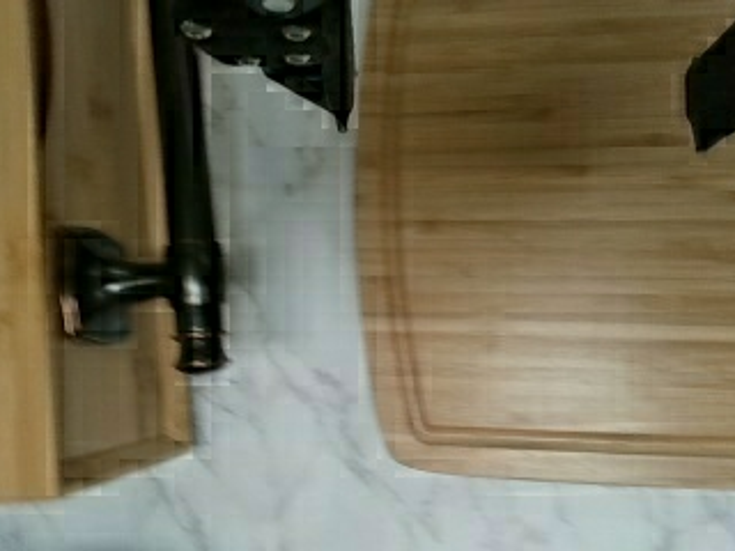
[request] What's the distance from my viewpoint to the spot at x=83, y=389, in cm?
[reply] 30.4 cm.
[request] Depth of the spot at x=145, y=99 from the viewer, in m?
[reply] 0.394 m.
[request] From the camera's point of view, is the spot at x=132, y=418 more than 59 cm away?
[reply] No.
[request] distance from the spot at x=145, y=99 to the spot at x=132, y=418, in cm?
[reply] 17.4 cm.
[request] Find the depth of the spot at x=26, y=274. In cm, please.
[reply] 27.9 cm.
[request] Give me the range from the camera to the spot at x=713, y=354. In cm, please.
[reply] 34.4 cm.
